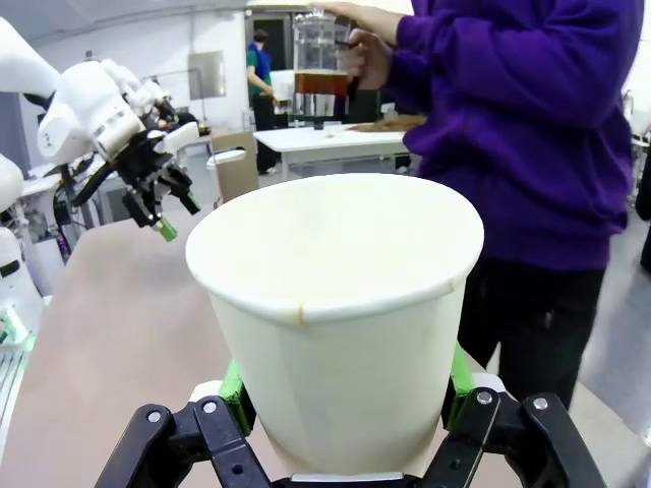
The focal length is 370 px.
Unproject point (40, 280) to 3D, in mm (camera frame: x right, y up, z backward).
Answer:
(-1860, -176, -1900)

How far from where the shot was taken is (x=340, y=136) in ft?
6.221

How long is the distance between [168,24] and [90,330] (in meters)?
6.466

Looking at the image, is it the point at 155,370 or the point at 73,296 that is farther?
the point at 73,296

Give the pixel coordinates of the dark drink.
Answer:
(318,84)

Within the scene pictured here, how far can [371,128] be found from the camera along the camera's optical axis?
6.868 ft

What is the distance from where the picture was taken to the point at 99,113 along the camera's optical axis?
472mm

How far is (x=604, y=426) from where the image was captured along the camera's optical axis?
112.3 centimetres

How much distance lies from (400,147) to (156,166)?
5.021ft

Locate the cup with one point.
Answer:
(342, 304)

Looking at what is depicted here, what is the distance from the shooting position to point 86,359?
17.11 inches

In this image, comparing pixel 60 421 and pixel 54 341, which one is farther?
pixel 54 341

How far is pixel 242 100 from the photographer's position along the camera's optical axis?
6.095m

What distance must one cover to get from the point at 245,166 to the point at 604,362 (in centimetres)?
187.5

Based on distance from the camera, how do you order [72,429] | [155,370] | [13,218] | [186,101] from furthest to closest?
1. [186,101]
2. [13,218]
3. [155,370]
4. [72,429]

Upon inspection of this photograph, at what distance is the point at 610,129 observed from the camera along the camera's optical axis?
1.168 feet

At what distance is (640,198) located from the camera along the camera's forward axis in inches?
78.02

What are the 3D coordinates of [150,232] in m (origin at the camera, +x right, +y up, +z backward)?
(-0.423, 0.050, -0.824)

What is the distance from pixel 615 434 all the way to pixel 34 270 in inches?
128.76
